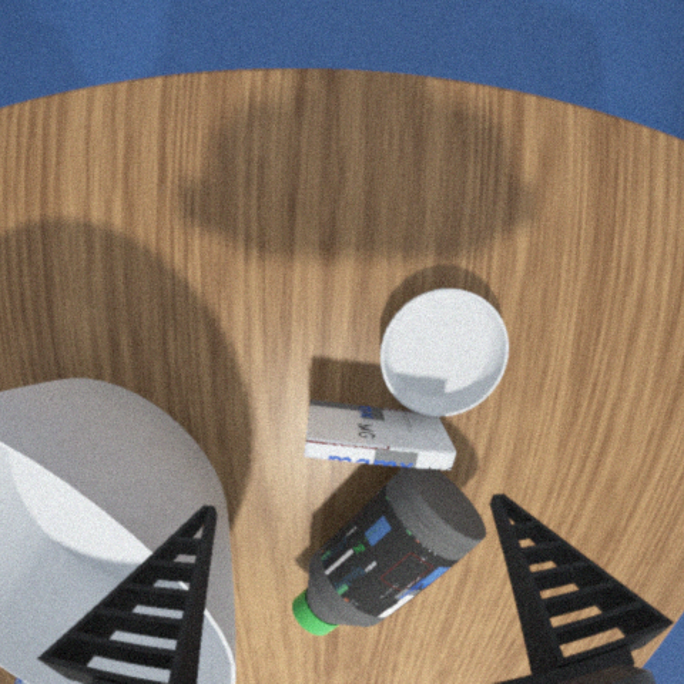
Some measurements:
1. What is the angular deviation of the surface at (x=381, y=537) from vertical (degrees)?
roughly 37 deg
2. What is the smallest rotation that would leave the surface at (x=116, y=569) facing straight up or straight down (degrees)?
roughly 1 deg
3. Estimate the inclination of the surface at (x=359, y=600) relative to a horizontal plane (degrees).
roughly 16 deg
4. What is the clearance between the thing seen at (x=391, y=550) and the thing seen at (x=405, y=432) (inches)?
roughly 0.4 inches
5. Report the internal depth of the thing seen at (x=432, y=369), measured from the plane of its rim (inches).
roughly 0.4 inches
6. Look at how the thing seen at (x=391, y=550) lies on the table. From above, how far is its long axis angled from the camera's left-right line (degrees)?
roughly 52 deg
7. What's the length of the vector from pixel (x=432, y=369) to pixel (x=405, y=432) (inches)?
roughly 1.4 inches
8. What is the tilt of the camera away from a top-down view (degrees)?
roughly 16 deg
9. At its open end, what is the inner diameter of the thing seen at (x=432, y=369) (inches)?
roughly 2.3 inches
